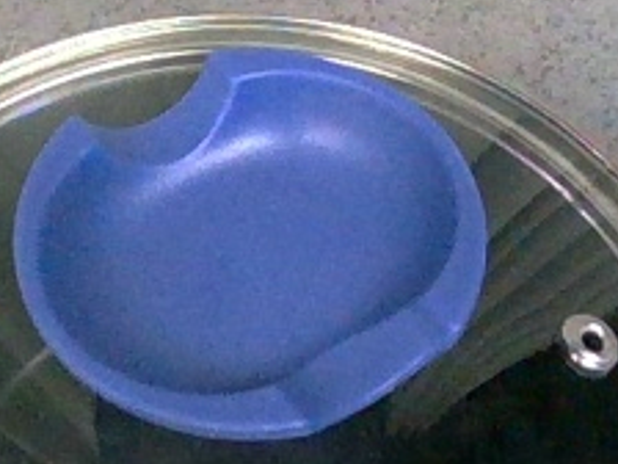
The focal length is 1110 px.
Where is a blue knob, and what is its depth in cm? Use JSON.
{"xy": [249, 247], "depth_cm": 14.8}
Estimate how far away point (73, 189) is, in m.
0.14
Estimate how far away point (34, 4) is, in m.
0.35
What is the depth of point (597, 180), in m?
0.20
